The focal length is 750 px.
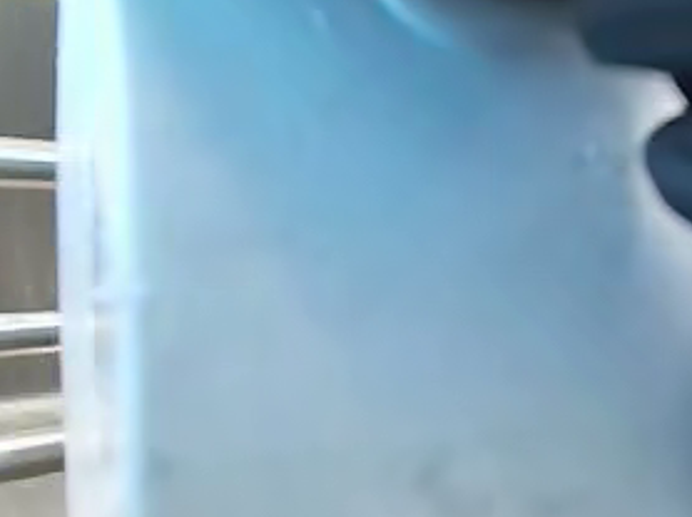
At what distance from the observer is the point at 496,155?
0.059 m

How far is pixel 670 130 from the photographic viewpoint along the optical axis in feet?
0.178

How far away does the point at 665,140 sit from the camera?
0.179 ft

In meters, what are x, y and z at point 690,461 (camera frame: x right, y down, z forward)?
(0.029, 0.017, 0.059)

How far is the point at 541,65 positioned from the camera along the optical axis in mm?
61

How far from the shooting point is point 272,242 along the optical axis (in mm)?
57

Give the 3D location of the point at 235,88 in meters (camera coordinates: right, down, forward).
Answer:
(-0.008, -0.013, 0.059)

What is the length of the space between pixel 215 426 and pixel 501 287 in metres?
0.023

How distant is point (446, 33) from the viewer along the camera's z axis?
62 mm

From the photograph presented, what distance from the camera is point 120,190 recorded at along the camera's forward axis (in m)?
0.057

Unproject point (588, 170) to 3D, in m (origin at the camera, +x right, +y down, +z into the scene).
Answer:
(0.020, -0.007, 0.060)

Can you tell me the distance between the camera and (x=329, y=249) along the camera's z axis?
57 mm

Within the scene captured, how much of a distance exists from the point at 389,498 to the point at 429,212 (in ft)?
0.071

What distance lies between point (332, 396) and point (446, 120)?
2.3 cm

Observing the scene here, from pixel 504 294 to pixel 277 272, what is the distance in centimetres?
1.7

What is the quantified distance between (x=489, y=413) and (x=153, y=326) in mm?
25

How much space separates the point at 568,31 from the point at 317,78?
0.022 meters

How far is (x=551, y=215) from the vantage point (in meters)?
0.059
